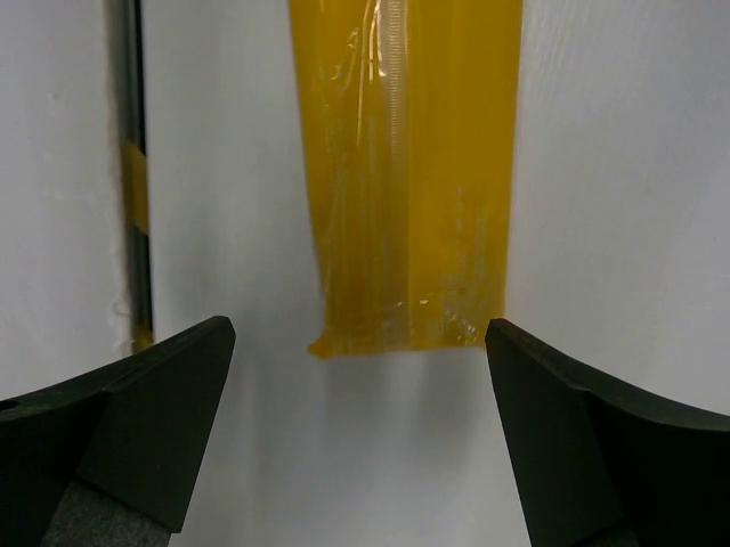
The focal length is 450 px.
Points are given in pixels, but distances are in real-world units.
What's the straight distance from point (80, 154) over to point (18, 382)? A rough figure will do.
13 cm
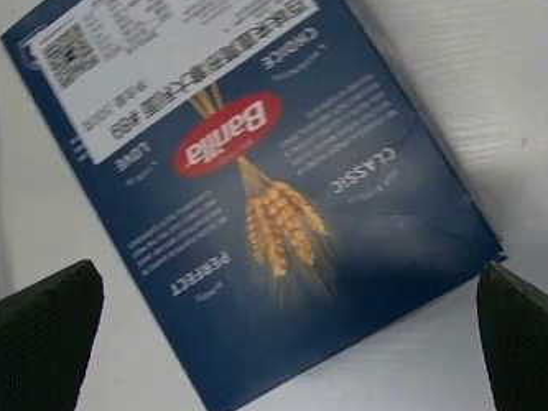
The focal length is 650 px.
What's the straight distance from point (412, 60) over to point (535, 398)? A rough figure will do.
23 cm
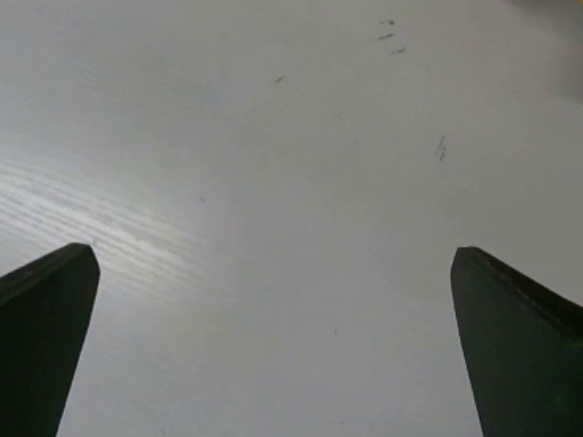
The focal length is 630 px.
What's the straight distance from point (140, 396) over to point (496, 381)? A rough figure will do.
30 cm
